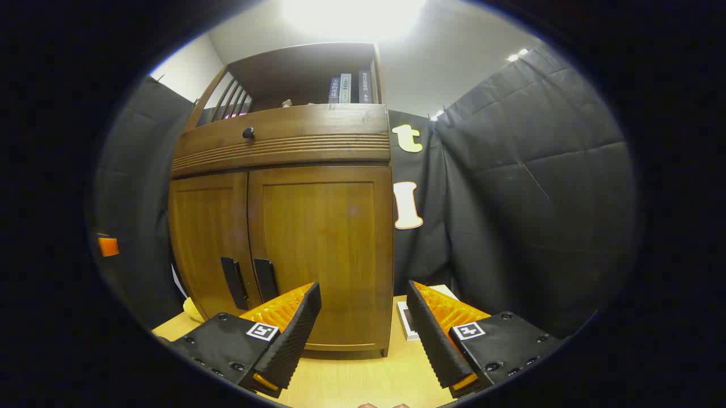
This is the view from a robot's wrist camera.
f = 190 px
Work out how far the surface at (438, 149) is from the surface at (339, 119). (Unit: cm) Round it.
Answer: roughly 110 cm
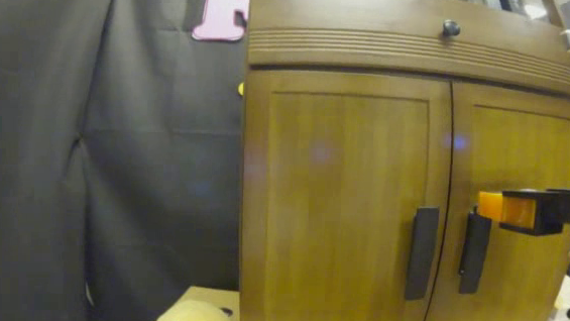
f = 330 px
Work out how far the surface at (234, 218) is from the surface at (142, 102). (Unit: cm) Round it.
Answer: roughly 67 cm
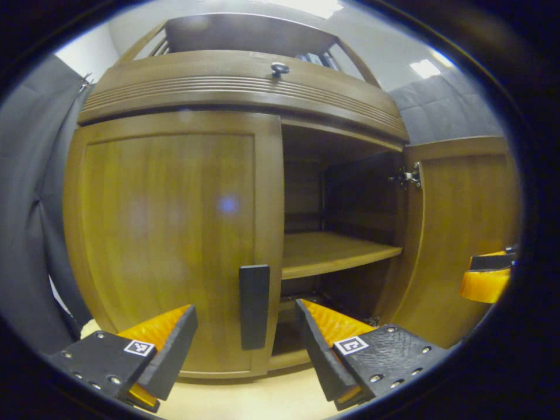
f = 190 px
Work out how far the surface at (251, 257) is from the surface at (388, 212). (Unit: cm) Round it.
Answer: roughly 35 cm
